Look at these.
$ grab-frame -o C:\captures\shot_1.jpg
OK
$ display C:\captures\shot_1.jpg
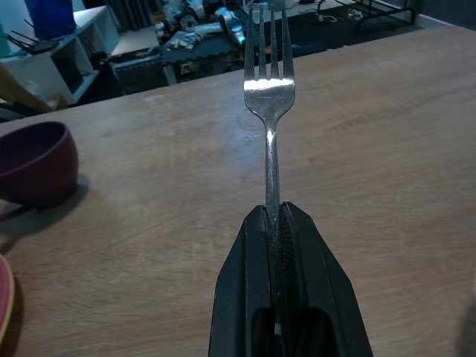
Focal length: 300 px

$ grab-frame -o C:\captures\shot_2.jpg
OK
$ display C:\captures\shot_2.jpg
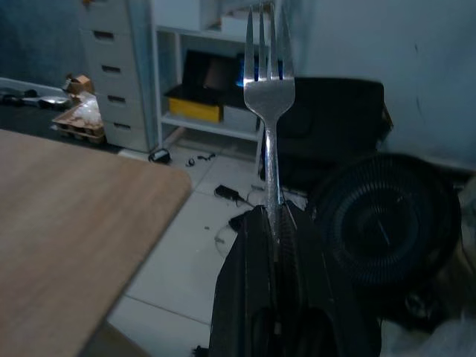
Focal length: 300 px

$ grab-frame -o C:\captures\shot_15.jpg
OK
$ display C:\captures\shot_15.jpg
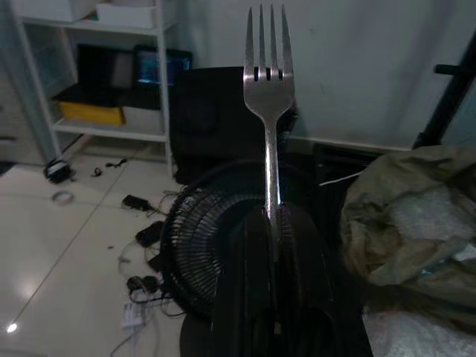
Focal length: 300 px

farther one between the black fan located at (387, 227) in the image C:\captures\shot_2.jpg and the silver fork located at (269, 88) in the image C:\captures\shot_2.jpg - The black fan.
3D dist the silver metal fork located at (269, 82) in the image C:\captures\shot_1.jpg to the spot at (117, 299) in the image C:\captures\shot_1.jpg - 6.5 inches.
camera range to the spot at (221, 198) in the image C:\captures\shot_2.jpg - 51.9 inches.
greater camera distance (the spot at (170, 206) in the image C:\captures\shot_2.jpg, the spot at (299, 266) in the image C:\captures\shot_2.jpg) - The spot at (170, 206) in the image C:\captures\shot_2.jpg.
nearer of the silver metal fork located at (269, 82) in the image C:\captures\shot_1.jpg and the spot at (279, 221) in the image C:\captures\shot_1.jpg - The spot at (279, 221) in the image C:\captures\shot_1.jpg.
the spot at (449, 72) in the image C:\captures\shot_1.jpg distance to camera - 14.0 inches.
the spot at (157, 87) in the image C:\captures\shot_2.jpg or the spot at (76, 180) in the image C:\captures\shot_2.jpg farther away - The spot at (157, 87) in the image C:\captures\shot_2.jpg.
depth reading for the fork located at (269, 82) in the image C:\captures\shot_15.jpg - 5.1 inches.
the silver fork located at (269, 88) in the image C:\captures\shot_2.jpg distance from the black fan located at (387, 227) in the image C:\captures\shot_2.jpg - 24.0 inches.
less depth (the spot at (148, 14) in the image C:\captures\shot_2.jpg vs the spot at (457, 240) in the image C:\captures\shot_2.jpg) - The spot at (457, 240) in the image C:\captures\shot_2.jpg.
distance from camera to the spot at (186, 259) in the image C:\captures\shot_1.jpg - 8.4 inches.
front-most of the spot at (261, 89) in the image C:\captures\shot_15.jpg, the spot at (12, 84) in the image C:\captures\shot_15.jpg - The spot at (261, 89) in the image C:\captures\shot_15.jpg.
